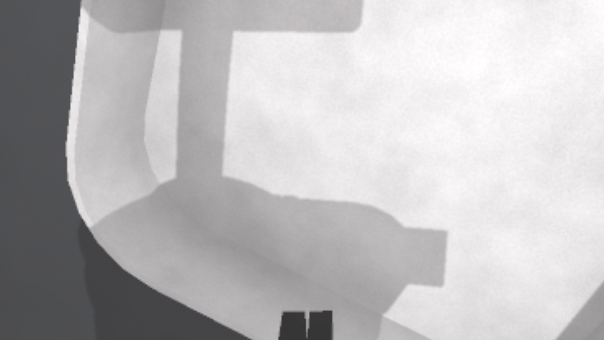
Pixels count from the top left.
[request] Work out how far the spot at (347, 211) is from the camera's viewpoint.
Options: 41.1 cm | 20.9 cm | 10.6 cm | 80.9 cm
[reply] 20.9 cm
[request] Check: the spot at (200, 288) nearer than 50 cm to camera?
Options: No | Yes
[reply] Yes
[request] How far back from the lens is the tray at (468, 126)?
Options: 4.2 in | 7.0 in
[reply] 7.0 in
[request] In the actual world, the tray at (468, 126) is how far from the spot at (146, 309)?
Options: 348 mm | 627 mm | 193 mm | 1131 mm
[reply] 193 mm
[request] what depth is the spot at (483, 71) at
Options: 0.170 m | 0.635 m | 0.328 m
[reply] 0.170 m
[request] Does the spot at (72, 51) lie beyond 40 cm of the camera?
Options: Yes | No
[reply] No
